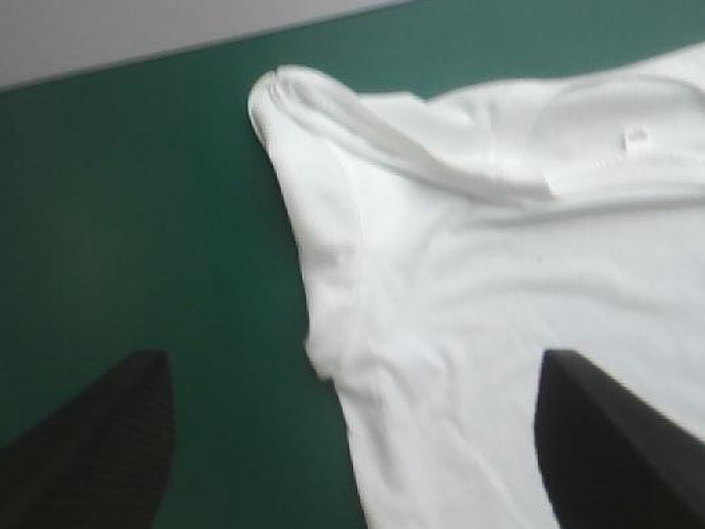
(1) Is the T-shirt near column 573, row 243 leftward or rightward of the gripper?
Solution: Right, no doubt.
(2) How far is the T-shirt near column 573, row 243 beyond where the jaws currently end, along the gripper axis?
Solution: 268 millimetres more.
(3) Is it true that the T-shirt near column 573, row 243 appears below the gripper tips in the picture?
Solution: No.
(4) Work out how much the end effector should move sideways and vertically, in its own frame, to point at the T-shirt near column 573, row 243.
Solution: It's 135 millimetres to the right and 82 millimetres down in the gripper's frame.
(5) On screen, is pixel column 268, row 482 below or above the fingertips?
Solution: In the image, pixel column 268, row 482 is below the fingertips.
